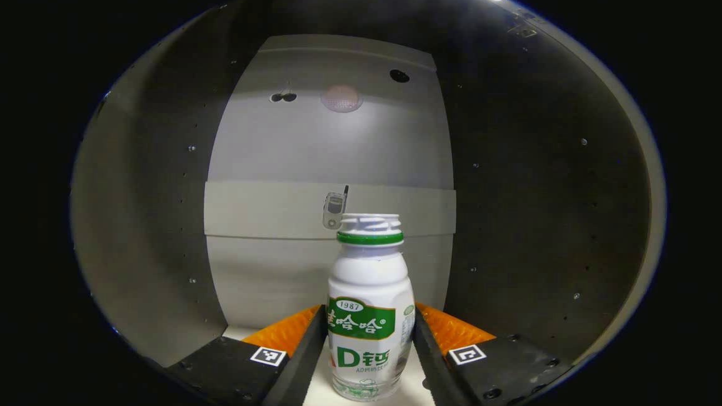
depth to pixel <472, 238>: 24.8 cm
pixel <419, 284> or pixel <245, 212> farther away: Pixel <419, 284>
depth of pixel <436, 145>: 29.2 cm
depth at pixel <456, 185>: 29.1 cm
